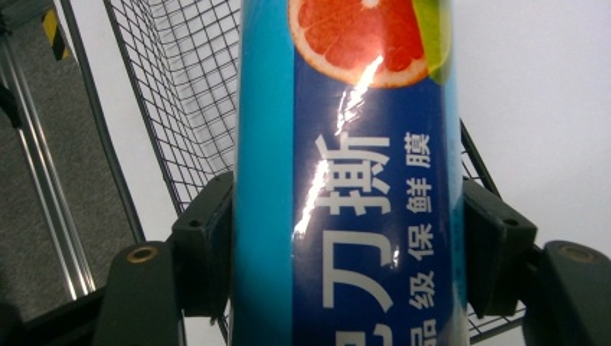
Q: Given the point at pixel (x=346, y=188) and the surface at (x=571, y=46), return the one closer to the camera.
A: The point at pixel (x=346, y=188)
Q: The surface at (x=484, y=77) and the point at pixel (x=346, y=188): distance? No need to be exact.
A: 22 centimetres
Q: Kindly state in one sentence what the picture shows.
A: The picture shows a black gripper holding a blue package, printed with Chinese characters and citrus fruit, above a wire mesh basket.
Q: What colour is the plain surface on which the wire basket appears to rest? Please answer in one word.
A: White
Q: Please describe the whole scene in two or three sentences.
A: A blue package with Chinese text and a picture of citrus fruit is held between two black gripper fingers in the foreground. Behind it are a black wire mesh basket and a plain white surface. Grey flooring and a metallic rail are visible on the left side.
